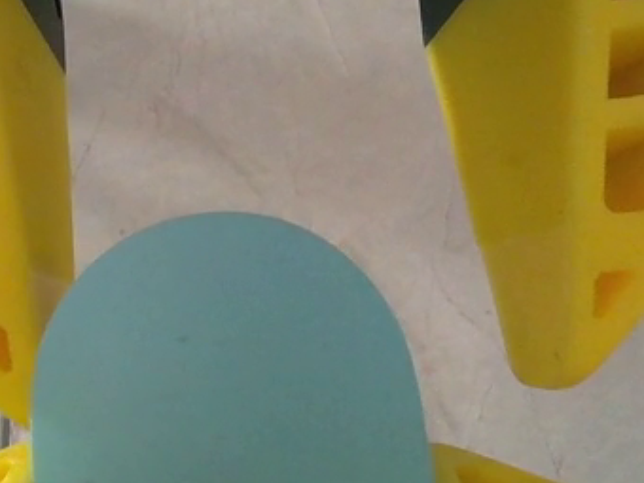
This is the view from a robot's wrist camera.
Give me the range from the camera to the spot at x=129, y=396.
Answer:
72mm
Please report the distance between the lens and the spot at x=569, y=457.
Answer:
356mm
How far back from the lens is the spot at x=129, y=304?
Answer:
73mm
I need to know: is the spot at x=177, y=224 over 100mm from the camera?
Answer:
No
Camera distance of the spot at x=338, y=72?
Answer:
411mm
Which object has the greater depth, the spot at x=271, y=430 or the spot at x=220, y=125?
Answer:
The spot at x=220, y=125
